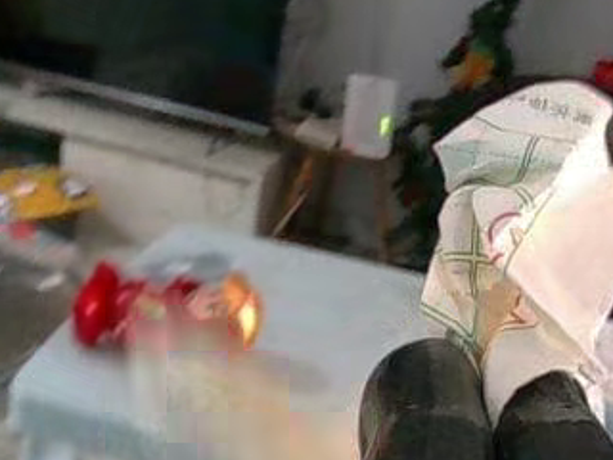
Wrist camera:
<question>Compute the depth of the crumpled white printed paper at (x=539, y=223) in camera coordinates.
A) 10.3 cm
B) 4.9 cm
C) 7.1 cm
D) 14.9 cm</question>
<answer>A) 10.3 cm</answer>
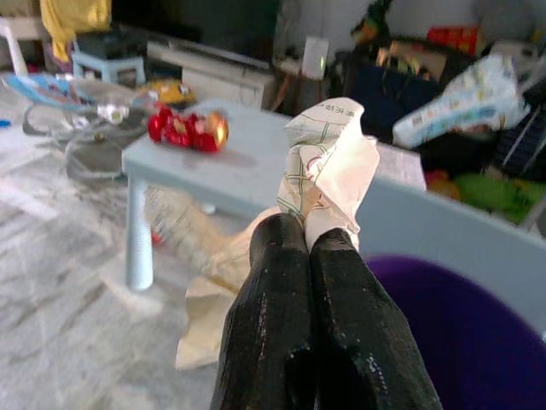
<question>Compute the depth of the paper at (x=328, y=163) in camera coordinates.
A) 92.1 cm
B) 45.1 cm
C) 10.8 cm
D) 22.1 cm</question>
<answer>C) 10.8 cm</answer>
